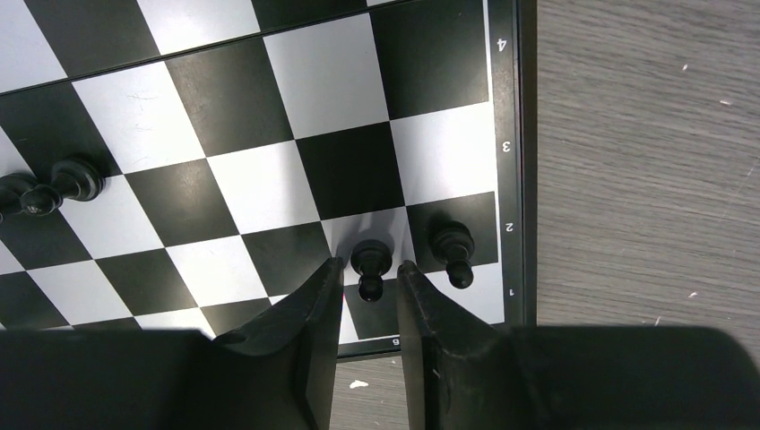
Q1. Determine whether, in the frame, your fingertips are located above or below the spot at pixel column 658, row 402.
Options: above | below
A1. above

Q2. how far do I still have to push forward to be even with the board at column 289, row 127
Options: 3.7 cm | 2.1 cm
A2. 2.1 cm

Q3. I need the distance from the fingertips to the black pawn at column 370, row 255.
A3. 0.8 cm.

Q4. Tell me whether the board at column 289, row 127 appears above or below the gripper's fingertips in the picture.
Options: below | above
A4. above

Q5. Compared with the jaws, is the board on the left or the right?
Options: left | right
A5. left

